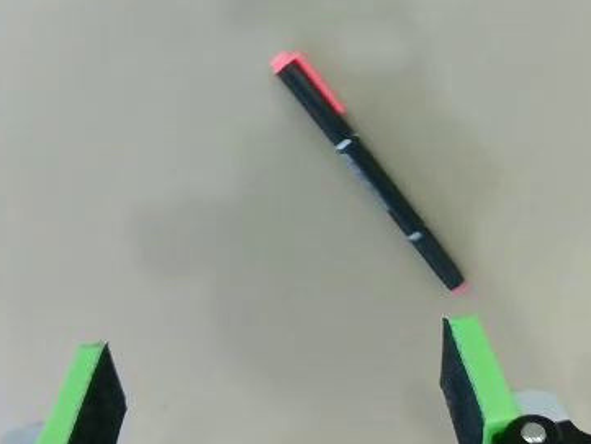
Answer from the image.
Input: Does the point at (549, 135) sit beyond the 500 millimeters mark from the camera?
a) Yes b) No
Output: b
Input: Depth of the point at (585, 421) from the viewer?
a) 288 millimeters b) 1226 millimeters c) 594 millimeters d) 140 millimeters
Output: a
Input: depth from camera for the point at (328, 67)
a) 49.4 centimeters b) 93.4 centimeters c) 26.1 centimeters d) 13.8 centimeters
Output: c
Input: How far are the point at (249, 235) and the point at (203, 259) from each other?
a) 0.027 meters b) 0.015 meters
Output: a
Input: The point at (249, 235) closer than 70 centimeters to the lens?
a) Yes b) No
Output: a
